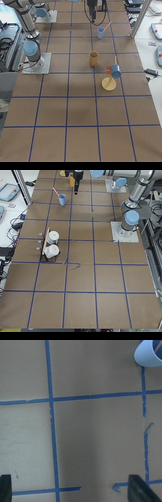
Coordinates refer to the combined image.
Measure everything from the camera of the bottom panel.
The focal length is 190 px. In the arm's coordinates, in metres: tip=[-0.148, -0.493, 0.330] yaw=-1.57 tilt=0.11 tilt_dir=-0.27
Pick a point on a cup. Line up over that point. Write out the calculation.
Cup: pixel (159, 348)
Spot straight below the gripper: (55, 431)
Gap right in the picture ≈ 0.256 m
Gap up in the picture ≈ 0.199 m
Picture right, in the arm's axes = (cos(yaw), sin(yaw)) = (cos(-1.57), sin(-1.57)) = (0.001, -1.000)
Picture up, in the arm's axes = (-sin(yaw), cos(yaw)) = (1.000, 0.001)
Move = gap right * picture right + gap up * picture up = 0.256 * (0.001, -1.000) + 0.199 * (1.000, 0.001) = (0.199, -0.256) m
New position = tip + move = (-0.148, -0.493) + (0.199, -0.256) = (0.051, -0.749) m
Length of the move = sqrt(0.199^2 + (-0.256)^2) = 0.324 m
Already lined up (within 0.02 m)? 0.324 >= 0.02, so no
